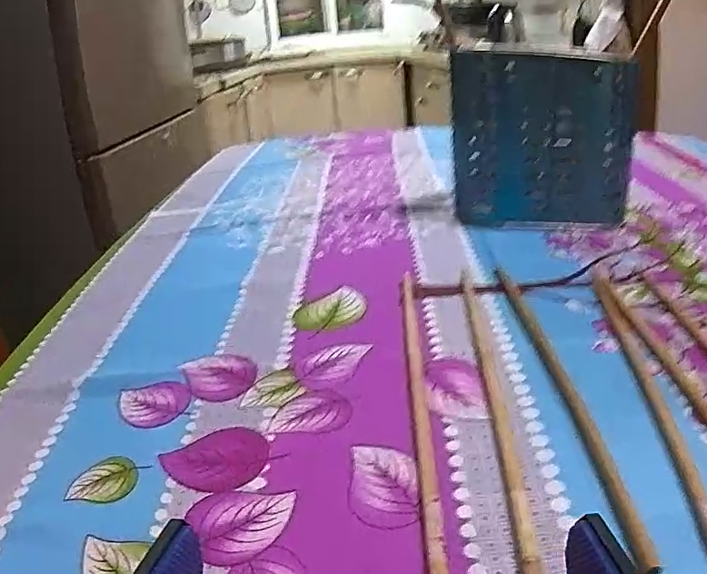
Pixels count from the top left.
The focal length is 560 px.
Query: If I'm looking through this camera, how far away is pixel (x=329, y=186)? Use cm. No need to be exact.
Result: It's about 58 centimeters away.
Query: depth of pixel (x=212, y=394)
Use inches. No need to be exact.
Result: Approximately 11 inches.
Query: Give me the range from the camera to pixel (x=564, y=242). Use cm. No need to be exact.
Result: About 40 centimeters from the camera.
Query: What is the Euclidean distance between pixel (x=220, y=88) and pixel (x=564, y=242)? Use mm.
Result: Roughly 1841 millimeters.
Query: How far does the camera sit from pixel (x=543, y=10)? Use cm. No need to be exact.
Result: Close to 221 centimeters.
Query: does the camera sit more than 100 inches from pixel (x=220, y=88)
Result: no
